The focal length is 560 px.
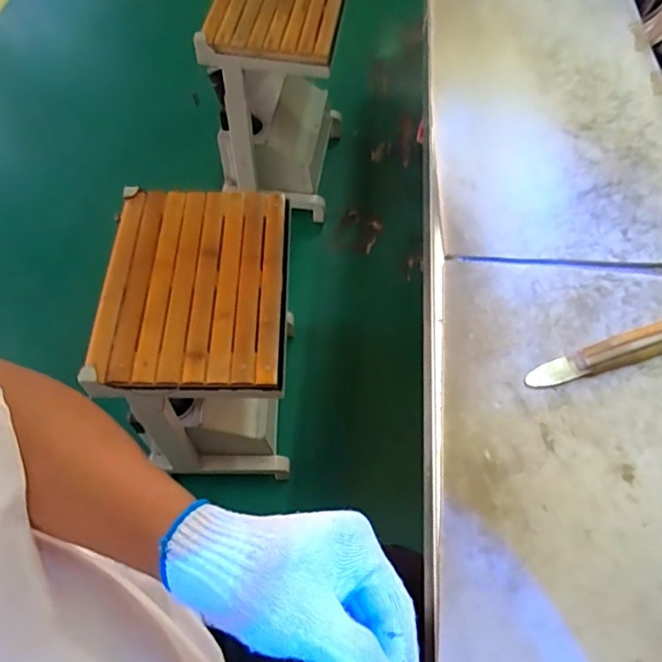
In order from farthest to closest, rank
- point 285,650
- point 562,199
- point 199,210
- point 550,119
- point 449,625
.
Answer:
1. point 199,210
2. point 550,119
3. point 562,199
4. point 449,625
5. point 285,650

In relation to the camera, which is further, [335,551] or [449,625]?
[449,625]

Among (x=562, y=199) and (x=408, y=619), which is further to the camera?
(x=562, y=199)

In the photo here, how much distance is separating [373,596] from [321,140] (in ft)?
4.930

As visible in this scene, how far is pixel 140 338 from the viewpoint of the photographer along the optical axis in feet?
2.773

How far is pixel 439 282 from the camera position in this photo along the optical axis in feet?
1.925

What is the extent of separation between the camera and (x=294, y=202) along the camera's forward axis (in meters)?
1.559

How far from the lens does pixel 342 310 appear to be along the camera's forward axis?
1444 millimetres

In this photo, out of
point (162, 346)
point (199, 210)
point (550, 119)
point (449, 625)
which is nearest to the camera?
point (449, 625)

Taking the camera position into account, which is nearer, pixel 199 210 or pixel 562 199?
pixel 562 199

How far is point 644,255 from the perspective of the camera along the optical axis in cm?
60.7

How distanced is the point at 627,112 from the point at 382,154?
1.118m

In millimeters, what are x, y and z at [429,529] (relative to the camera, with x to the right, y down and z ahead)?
(81, 166, 475)

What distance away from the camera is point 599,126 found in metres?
0.710

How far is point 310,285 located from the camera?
151.7 centimetres

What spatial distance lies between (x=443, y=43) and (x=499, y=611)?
28.35 inches

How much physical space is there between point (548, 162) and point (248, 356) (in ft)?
1.561

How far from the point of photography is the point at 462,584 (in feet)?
1.443

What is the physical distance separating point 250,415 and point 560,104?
0.740 meters

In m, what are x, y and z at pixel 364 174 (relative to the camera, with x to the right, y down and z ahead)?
(0.103, -0.491, 1.745)

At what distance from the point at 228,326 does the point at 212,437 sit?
0.973 feet

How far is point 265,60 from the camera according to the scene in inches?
47.80

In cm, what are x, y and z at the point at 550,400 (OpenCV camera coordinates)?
(20.0, 6.3, 51.9)
